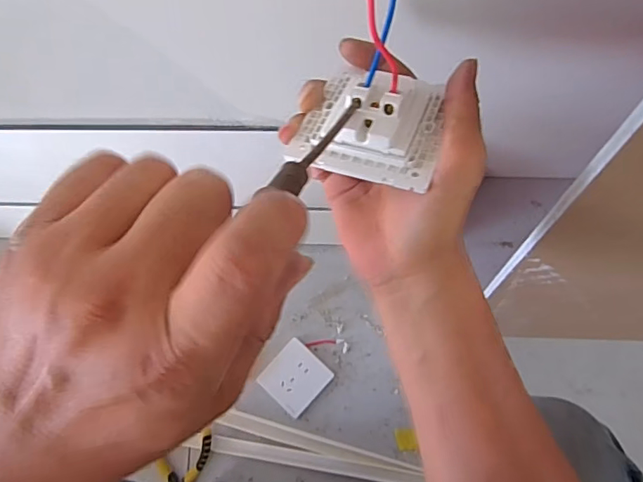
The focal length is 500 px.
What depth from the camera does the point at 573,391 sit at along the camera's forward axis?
2.271ft

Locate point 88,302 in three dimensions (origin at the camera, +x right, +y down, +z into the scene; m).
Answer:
(-0.068, 0.018, 0.151)

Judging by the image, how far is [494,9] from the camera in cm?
32.8

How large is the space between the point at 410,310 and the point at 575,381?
0.524 metres

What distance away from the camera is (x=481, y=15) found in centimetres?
34.0

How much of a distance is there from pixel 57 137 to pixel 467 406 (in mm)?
1085

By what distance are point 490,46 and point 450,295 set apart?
206mm

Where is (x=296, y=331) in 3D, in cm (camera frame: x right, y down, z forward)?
(-3.6, 13.7, 75.9)

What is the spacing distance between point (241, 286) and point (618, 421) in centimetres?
72.9

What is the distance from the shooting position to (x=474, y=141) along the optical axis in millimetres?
265

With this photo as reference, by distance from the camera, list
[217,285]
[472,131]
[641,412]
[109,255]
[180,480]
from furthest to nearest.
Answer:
[180,480] → [641,412] → [472,131] → [109,255] → [217,285]

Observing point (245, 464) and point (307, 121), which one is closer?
point (307, 121)

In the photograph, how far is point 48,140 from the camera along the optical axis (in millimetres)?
1102

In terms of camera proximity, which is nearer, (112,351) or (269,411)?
(112,351)

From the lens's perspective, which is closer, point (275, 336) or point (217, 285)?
point (217, 285)

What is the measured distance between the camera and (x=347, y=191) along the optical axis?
1.052 feet

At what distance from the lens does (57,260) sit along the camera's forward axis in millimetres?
159

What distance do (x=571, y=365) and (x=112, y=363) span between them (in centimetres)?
69.8

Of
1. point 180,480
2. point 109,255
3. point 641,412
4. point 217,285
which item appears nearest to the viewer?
point 217,285

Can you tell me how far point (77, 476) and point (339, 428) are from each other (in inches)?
23.73

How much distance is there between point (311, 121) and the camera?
0.297m

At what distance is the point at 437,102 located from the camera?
0.961 ft

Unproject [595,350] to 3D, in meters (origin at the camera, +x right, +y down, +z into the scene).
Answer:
(0.383, 0.154, 0.688)
